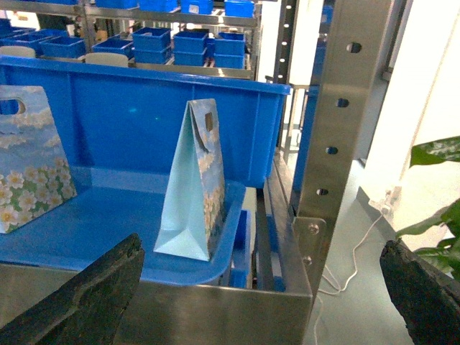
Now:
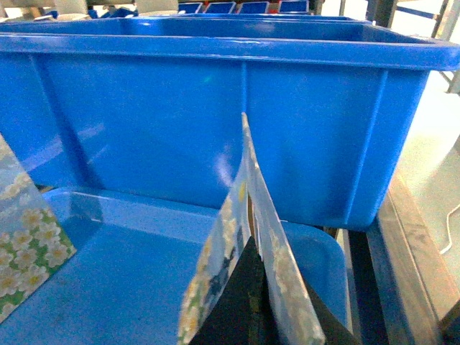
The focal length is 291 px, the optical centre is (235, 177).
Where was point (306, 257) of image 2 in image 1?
[226, 195]
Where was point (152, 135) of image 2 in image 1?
[136, 125]
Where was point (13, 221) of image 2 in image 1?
[50, 160]
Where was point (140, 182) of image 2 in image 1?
[122, 158]
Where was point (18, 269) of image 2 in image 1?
[48, 189]
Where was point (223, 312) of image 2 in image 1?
on the gripper
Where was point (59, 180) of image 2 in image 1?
hidden
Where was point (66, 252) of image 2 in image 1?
[72, 192]
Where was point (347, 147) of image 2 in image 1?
[246, 133]
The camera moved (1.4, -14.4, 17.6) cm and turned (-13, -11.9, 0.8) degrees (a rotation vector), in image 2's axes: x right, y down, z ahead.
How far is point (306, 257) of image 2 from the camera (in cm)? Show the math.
Match in image 1: (226, 195)
Lens distortion: small
With the camera's turn undone = (226, 195) rotated by (13, 11.9, -0.8) degrees = (287, 128)
Parallax in y = 128 - 257 = -129 px
Pixels from centre = 128 - 177 = -49 px
Depth = (focal length * move down - pixels from centre * move ahead) / parallax = (291 * (-14.4) - (-49) * 17.6) / (-129) = (-4190.4 - (-862.4)) / (-129) = -3328 / (-129) = 25.8 cm
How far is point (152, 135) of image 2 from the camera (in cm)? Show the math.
Match in image 1: (136, 125)
Lens distortion: small
With the camera's turn undone = (136, 125) rotated by (13, 11.9, -0.8) degrees = (195, 58)
Parallax in y = 58 - 135 = -77 px
Pixels from centre = 58 - 177 = -119 px
Depth = (focal length * move down - pixels from centre * move ahead) / parallax = (291 * (-14.4) - (-119) * 17.6) / (-77) = (-4190.4 - (-2094.4)) / (-77) = -2096 / (-77) = 27.2 cm
